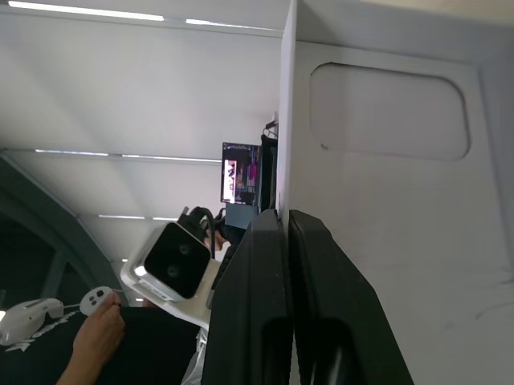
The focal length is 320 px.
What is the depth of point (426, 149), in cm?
14.3
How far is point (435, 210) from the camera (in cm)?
13.5
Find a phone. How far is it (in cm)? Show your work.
Pixel: (177, 260)
Opposite edges: (153, 247), (201, 278)
Span in pixels = √((201 - 153)² + (278 - 247)²) = 57 px
Actual span ≈ 3.9 cm
Depth = focal length · actual span / span in pixels = 320 · 3.9 / 57 = 21.9 cm
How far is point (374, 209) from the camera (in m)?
0.13
